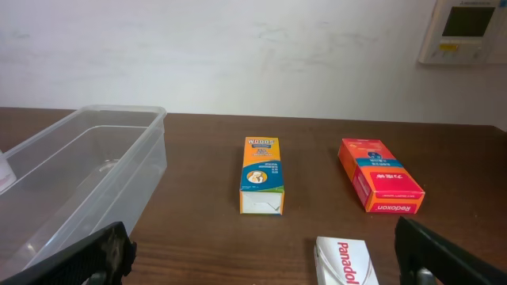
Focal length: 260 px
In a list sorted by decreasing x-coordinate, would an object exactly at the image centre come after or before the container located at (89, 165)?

before

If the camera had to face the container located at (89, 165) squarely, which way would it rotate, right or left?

left

